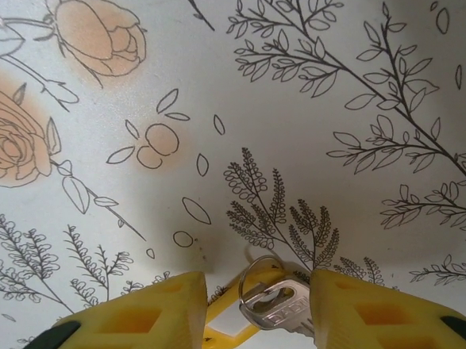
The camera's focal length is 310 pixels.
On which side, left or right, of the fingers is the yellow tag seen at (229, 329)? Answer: The yellow tag seen at (229, 329)? left.
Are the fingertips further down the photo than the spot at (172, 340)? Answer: No.
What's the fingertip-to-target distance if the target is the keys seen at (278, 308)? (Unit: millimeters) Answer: 21 mm from the fingertips.
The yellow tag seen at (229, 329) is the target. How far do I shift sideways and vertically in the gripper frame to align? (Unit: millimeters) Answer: Move 10 mm to the left and 30 mm down.
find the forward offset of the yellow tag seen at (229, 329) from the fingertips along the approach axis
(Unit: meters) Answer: Roughly 0.008 m ahead of the tips.
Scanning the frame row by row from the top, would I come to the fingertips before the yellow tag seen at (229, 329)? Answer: Yes.
